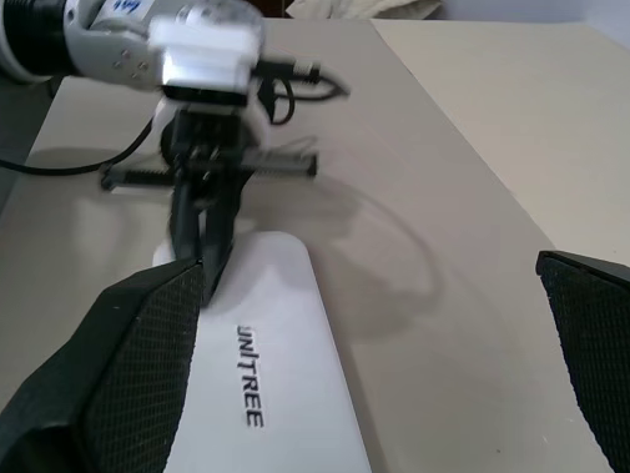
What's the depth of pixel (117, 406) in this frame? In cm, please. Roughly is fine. 6 cm
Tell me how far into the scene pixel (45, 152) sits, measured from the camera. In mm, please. 402 mm
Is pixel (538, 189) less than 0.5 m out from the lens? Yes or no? yes
